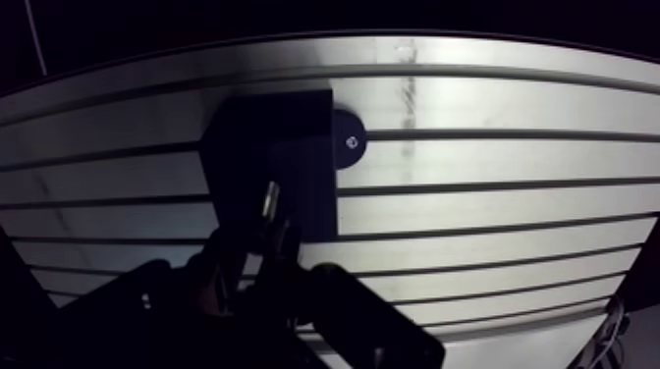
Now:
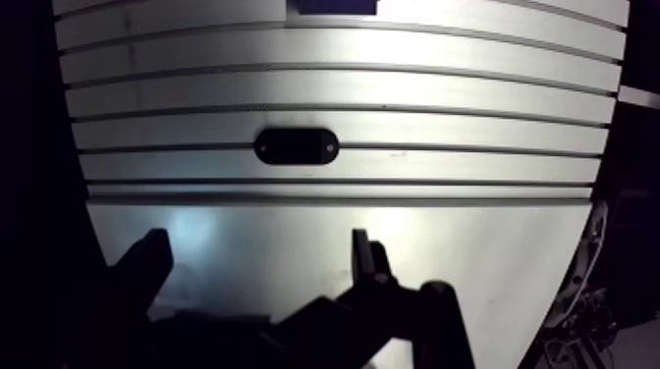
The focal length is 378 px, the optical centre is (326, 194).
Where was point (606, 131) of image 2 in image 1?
[638, 250]
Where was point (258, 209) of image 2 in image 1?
hidden
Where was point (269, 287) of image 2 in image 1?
out of view
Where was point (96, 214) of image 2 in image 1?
hidden
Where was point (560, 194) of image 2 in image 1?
[572, 311]
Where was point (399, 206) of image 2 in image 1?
hidden
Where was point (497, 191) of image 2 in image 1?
[500, 322]
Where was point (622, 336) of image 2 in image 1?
[634, 318]
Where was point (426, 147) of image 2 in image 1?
[419, 300]
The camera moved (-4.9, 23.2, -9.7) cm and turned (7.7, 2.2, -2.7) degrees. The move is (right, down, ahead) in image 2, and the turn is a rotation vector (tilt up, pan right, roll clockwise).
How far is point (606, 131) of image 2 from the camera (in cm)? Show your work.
In image 1: (638, 250)
Lens distortion: too large to triangulate
Depth ≈ 44.6 cm
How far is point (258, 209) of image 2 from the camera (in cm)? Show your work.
In image 1: hidden, so can't triangulate
Depth ≈ 50.0 cm
